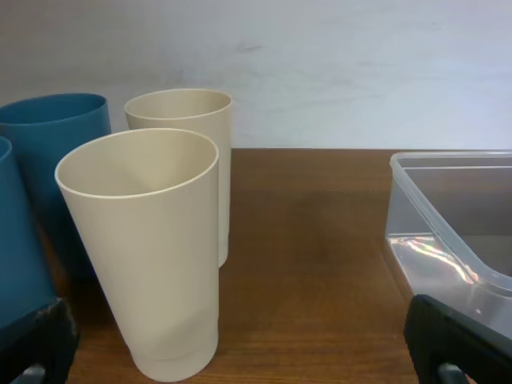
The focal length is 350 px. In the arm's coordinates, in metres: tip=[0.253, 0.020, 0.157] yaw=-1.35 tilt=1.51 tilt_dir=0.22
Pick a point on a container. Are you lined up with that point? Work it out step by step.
Container: at (464, 193)
Spot straight below the gripper: below the picture
Gap right in the picture: about 0.235 m
Gap up in the picture: about 0.258 m
Picture right, in the arm's axes = (cos(yaw), sin(yaw)) = (cos(-1.35), sin(-1.35)) = (0.219, -0.976)
Picture up, in the arm's axes = (-sin(yaw), cos(yaw)) = (0.976, 0.219)
Move = gap right * picture right + gap up * picture up = 0.235 * (0.219, -0.976) + 0.258 * (0.976, 0.219) = (0.303, -0.173) m
Goal = tip + move = (0.253, 0.020) + (0.303, -0.173) = (0.556, -0.153) m
Length of the move = sqrt(0.303^2 + (-0.173)^2) = 0.349 m
Lined up (within 0.02 m)? 0.349 >= 0.02, so no
